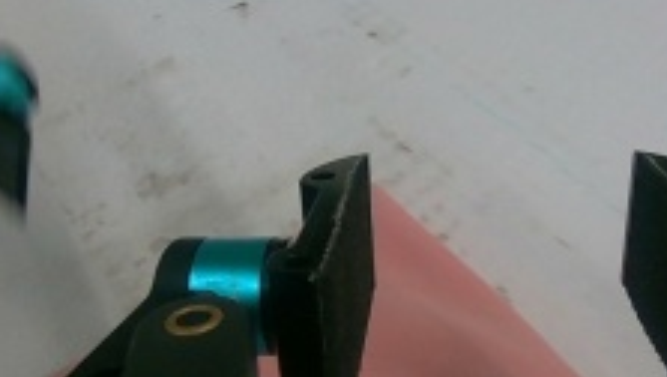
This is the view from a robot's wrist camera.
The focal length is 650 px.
Depth order question: does the surface at 100,88 come after the surface at 10,348 going away from the camera? Answer: yes
How far from the surface at 438,154 is the surface at 100,88? Tell me briefly. Answer: My estimate is 166 mm.
What is the true 3D distance from the surface at 390,4 to the surface at 369,133? Tell me briefly. Answer: Looks like 87 mm.
Please report the distance between the lens and the surface at 369,133. Tell me briefly. Answer: It's about 274 mm away.
